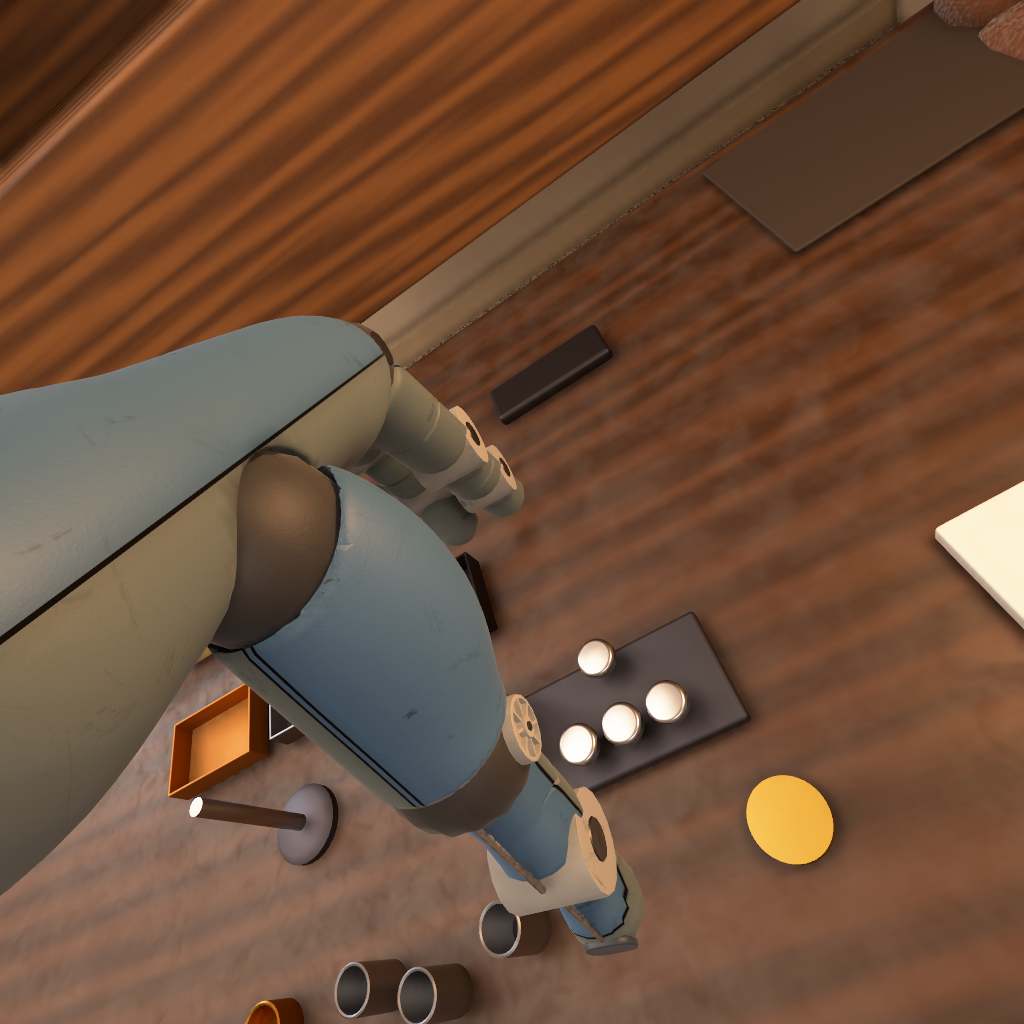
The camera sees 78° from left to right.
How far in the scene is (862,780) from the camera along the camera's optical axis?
0.436 meters

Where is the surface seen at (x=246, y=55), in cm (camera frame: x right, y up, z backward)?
(-35.0, 60.2, -82.6)

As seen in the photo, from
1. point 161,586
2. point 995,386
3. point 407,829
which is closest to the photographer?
point 161,586

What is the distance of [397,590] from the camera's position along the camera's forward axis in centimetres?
12.0

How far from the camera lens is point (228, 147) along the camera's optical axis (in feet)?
2.937

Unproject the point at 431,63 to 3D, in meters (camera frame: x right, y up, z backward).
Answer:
(-0.114, 0.634, -0.885)

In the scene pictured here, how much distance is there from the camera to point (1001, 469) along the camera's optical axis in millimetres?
486

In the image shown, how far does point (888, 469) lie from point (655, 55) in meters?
0.788

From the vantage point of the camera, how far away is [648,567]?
1.960 feet

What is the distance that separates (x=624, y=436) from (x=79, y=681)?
64.8cm

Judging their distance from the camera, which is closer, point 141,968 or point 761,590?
point 761,590

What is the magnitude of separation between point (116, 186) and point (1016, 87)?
43.81 inches

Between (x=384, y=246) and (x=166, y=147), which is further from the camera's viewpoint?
(x=384, y=246)

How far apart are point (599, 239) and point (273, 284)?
552 mm

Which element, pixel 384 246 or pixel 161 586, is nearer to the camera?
pixel 161 586

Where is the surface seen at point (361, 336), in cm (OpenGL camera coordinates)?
(-4.3, 5.0, -17.8)

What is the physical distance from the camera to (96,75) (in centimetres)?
97.0

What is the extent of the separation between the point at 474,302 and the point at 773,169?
158.5cm

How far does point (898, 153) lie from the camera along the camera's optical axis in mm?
679

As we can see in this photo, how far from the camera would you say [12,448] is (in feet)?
0.262

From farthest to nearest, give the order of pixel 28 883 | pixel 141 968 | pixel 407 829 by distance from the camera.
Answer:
1. pixel 28 883
2. pixel 141 968
3. pixel 407 829

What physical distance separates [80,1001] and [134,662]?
905mm

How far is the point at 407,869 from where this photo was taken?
0.572 m
